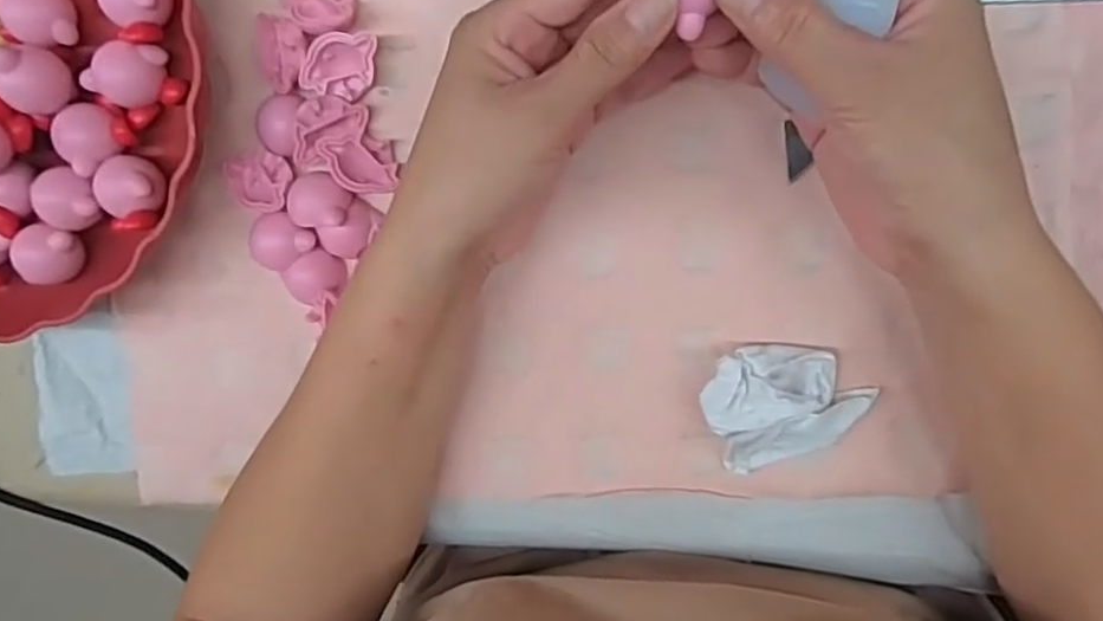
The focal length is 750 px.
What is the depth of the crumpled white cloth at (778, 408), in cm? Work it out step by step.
Endpoints: (698, 397), (878, 397)
Actual size ≈ 7.6 cm
Size in pixels = 878 − 698 = 180 px
Depth = focal length × actual size ÷ size in pixels = 750 × 7.6 ÷ 180 = 31.7 cm
